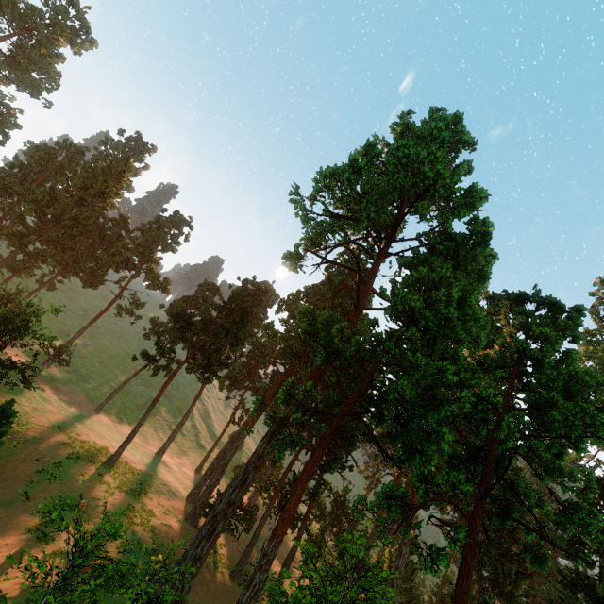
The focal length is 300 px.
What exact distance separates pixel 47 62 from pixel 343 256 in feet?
252

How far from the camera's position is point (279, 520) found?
44.9ft

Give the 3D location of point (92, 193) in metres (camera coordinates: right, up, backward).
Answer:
(-31.95, 16.52, -46.16)

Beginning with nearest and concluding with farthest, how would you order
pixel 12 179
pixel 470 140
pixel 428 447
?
pixel 428 447 → pixel 470 140 → pixel 12 179

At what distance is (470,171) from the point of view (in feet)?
123

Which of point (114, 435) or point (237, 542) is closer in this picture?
point (237, 542)

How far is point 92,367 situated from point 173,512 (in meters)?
33.4

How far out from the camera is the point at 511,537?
116ft

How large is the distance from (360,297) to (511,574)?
35019 millimetres

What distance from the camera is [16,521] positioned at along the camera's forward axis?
19.0 meters

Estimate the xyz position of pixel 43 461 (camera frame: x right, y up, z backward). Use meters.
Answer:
(-20.41, -12.57, -23.88)

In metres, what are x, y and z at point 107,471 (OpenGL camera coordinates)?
(-17.50, -15.22, -27.12)

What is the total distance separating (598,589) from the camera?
25.6m

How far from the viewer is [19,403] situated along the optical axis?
28875mm

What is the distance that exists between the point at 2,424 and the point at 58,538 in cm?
819

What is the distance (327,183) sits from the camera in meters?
24.9

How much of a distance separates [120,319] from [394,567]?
77.1 meters

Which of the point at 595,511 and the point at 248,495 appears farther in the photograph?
the point at 248,495

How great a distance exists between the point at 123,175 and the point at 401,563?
6364 cm

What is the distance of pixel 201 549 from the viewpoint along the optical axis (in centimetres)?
1834

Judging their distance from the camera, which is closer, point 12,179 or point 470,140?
point 470,140

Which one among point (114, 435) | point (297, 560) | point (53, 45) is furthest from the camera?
point (53, 45)

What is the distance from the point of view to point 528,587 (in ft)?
107
